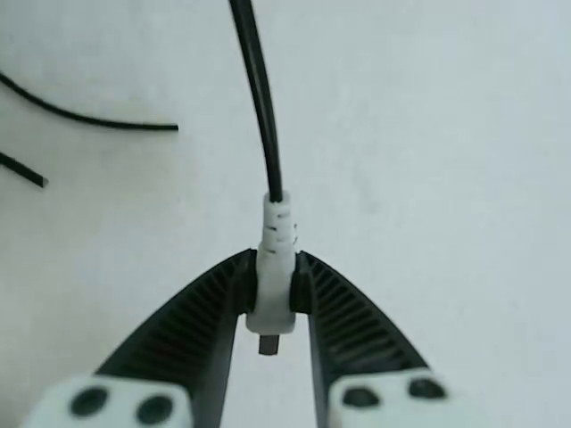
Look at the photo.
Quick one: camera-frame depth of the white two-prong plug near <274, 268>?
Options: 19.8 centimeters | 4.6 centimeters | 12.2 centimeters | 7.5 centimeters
12.2 centimeters
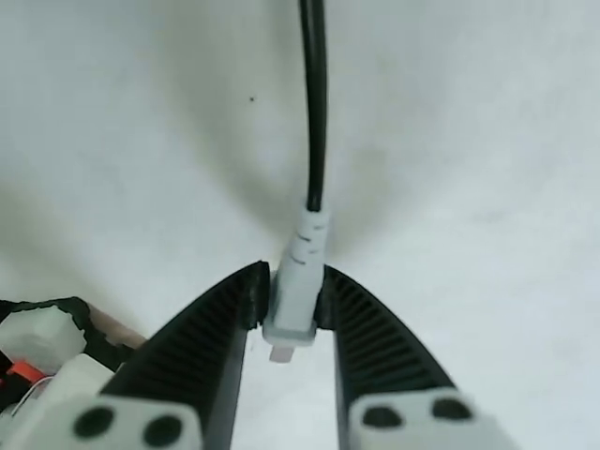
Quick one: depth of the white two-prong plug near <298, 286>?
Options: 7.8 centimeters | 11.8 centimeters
11.8 centimeters
